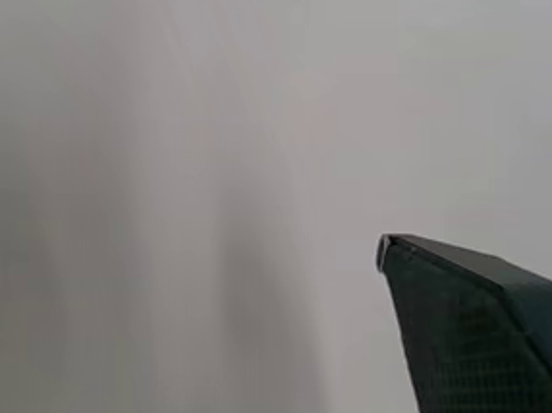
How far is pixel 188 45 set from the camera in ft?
0.69

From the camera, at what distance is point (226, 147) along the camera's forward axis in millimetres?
191

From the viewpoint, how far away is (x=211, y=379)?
15.1cm

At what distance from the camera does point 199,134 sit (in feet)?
0.63

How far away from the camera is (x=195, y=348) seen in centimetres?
15.4

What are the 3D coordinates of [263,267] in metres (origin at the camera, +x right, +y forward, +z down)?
(-0.003, 0.172, 0.013)

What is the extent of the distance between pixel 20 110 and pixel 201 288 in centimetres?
6.2

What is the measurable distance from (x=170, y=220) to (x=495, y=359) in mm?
106

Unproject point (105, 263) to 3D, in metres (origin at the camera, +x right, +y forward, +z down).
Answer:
(-0.036, 0.159, 0.012)

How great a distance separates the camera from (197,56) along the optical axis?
20.8cm

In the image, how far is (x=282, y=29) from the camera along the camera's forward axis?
226mm

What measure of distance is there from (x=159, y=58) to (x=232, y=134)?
31 mm

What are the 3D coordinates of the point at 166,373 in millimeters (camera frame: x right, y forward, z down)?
(-21, 148, 33)

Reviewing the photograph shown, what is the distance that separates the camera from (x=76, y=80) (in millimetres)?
189

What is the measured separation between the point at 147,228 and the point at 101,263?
15 mm

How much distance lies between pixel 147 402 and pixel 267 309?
0.03m

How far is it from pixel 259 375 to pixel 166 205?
45 mm

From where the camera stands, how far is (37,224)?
159 mm
